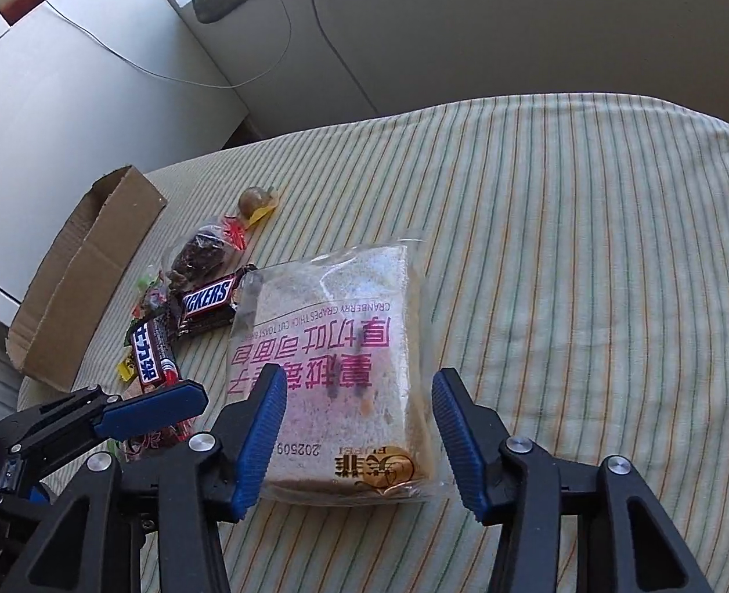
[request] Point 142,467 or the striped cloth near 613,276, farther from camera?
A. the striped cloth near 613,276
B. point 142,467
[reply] A. the striped cloth near 613,276
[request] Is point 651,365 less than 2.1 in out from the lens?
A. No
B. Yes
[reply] A. No
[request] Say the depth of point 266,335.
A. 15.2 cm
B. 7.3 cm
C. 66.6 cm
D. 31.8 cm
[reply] A. 15.2 cm
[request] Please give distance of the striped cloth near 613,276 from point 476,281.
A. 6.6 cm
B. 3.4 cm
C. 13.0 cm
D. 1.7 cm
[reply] A. 6.6 cm
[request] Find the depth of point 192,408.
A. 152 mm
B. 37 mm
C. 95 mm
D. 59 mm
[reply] A. 152 mm
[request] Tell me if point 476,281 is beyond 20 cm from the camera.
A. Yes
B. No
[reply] B. No
